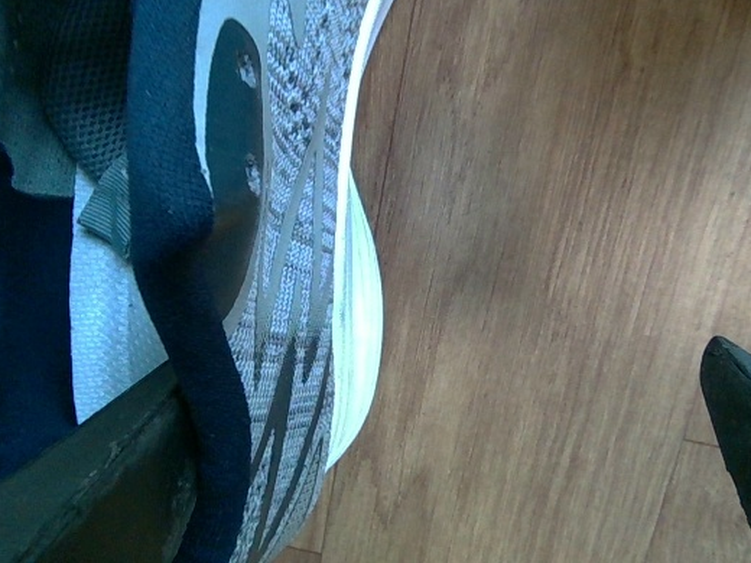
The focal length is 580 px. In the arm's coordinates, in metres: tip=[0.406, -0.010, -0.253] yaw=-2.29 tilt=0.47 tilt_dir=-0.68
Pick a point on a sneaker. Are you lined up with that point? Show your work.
Sneaker: at (195, 57)
Going straight down, the gripper lands at: (445, 282)
Error right in the picture ≈ -0.032 m
Error up in the picture ≈ 0.043 m
Picture right, in the arm's axes = (cos(yaw), sin(yaw)) = (cos(-2.29), sin(-2.29)) = (-0.659, -0.752)
Picture up, in the arm's axes = (-sin(yaw), cos(yaw)) = (0.752, -0.659)
Move = error right * picture right + error up * picture up = -0.032 * (-0.659, -0.752) + 0.043 * (0.752, -0.659) = (0.053, -0.004) m
Target = tip + move = (0.406, -0.010) + (0.053, -0.004) = (0.459, -0.014) m
Distance to move = sqrt(0.053^2 + (-0.004)^2) = 0.053 m
Lined up (within 0.02 m)? 0.053 >= 0.02, so no
